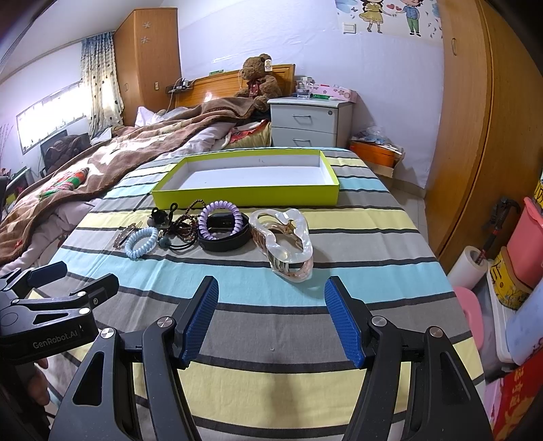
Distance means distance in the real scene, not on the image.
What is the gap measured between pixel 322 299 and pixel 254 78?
1418 millimetres

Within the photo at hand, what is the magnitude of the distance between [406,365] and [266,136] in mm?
1220

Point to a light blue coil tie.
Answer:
[141, 242]

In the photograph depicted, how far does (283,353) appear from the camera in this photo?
137 millimetres

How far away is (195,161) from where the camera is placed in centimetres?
40.0

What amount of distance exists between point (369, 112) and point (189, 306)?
4.985 feet

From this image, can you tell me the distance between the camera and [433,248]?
0.734 m

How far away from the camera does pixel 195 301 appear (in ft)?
0.293

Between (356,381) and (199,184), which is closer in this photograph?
(356,381)

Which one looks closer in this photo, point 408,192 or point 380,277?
point 380,277

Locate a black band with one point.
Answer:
(227,241)

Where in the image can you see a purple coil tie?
(219, 218)

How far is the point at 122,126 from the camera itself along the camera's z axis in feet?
6.030

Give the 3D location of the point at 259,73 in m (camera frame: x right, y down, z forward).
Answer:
(-0.068, -1.001, 1.084)

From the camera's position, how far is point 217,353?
0.137 meters

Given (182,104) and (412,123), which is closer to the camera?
(412,123)

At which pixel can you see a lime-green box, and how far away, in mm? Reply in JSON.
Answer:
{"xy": [244, 196], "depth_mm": 279}

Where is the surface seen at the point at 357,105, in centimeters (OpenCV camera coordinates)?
(60.1, -83.7, 116.1)

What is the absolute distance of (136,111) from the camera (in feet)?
5.685

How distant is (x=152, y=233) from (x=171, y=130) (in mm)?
1182

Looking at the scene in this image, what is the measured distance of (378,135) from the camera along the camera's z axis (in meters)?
1.119
